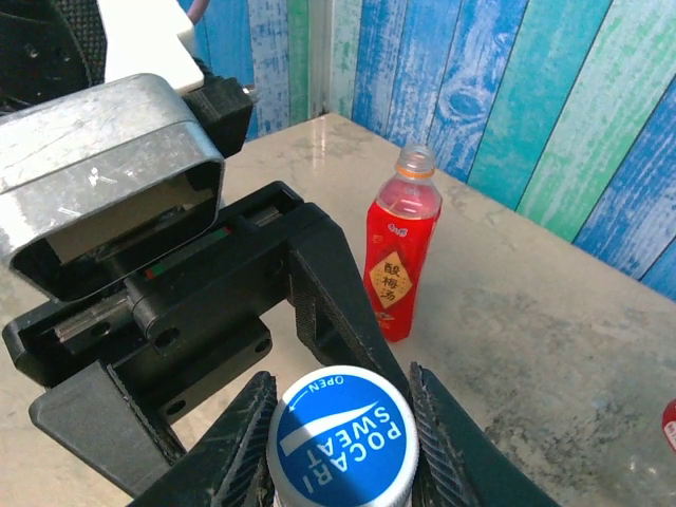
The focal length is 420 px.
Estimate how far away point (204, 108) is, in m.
0.09
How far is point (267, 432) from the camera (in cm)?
8.0
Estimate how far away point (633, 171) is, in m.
0.51
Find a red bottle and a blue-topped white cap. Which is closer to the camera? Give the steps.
Red bottle: at (405, 211), depth ≈ 33.3 cm
Blue-topped white cap: at (343, 438), depth ≈ 7.9 cm
Depths: 7.9 < 33.3
Answer: blue-topped white cap
